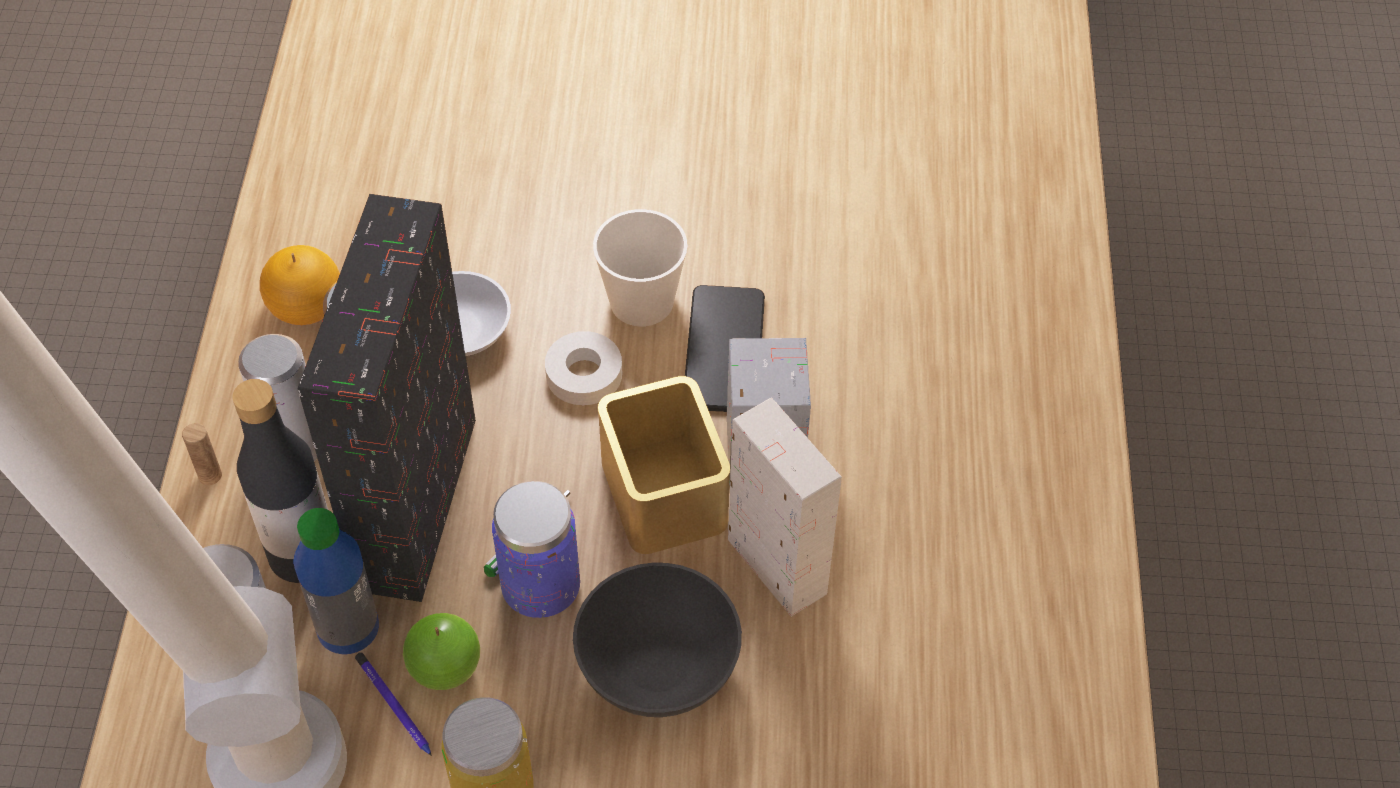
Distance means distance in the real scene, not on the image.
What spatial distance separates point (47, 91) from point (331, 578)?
1.64 meters

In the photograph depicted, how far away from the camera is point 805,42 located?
6.432ft

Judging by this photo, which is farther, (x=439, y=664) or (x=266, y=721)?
(x=439, y=664)

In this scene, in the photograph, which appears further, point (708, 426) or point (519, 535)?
point (708, 426)

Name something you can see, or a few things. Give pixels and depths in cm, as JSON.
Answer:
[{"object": "bottle", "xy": [274, 475], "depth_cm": 145.5}, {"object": "cylinder", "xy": [202, 454], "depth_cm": 159.5}]

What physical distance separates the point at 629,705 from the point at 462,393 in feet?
1.05

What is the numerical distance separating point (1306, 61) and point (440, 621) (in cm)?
190.8

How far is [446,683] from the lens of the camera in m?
1.49

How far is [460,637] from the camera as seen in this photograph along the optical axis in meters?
1.49

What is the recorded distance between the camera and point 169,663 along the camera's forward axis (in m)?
1.53

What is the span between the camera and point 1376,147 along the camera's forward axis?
108.54 inches

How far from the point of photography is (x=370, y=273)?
1395 millimetres

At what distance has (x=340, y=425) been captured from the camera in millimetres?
1364

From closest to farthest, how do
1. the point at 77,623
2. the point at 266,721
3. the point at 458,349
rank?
the point at 266,721 → the point at 458,349 → the point at 77,623

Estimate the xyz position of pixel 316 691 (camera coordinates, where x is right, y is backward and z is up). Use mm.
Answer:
(-312, -1518, -242)

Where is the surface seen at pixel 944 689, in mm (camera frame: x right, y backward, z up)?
(199, -1523, -241)

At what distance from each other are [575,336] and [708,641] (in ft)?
1.09

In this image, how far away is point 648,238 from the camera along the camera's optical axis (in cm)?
173.5
